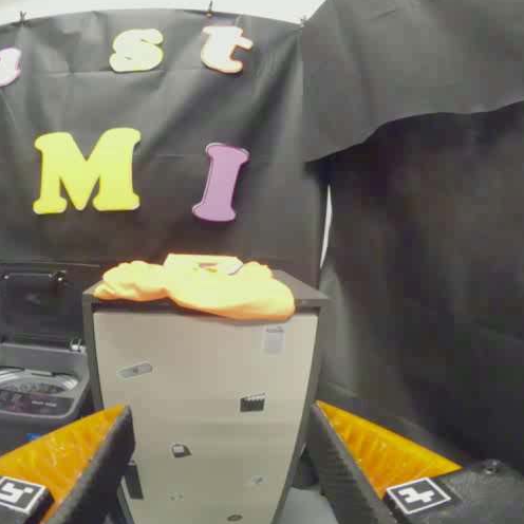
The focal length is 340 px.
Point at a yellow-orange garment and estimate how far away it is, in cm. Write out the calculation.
Pixel: (243, 295)
Edges: (104, 276), (292, 295)
Span in the image = sqrt((292 - 104)**2 + (295 - 276)**2) = 189 px
Real span ~ 28.5 cm
Depth = focal length * real span / span in the image = 340 * 28.5 / 189 = 51.3 cm
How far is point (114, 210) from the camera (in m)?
1.041
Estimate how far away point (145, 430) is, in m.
0.514
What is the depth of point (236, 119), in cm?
102.9
